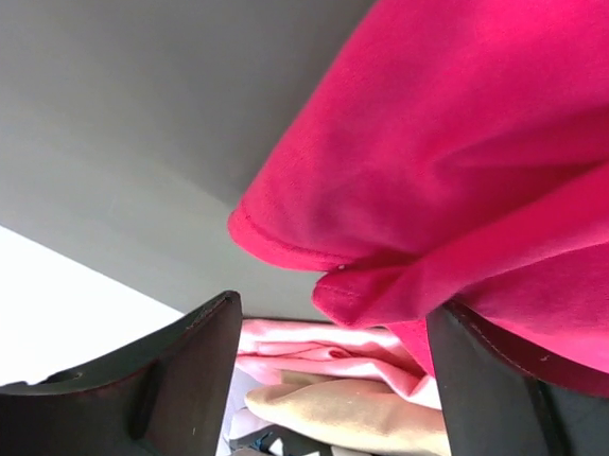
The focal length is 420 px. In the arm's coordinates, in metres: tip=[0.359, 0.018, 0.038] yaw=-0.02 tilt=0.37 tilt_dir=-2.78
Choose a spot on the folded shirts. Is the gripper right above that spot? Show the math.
Folded shirts: at (346, 404)
Going straight down, the gripper lands at: (331, 298)
Offset right in the image ≈ 0.011 m
Offset up in the image ≈ -0.114 m
Image right, in the arm's axes = (cos(yaw), sin(yaw)) = (cos(-0.02), sin(-0.02)) = (1.000, -0.020)
Image up, in the arm's axes = (-sin(yaw), cos(yaw)) = (0.020, 1.000)
Move = offset right × image right + offset up × image up = 0.011 × (1.000, -0.020) + (-0.114) × (0.020, 1.000) = (0.009, -0.114) m
New position = tip + move = (0.359, 0.018) + (0.009, -0.114) = (0.368, -0.096) m
Length of the move = √(0.009² + (-0.114)²) = 0.114 m
Lined up (within 0.02 m)? 0.114 ≥ 0.02, so no
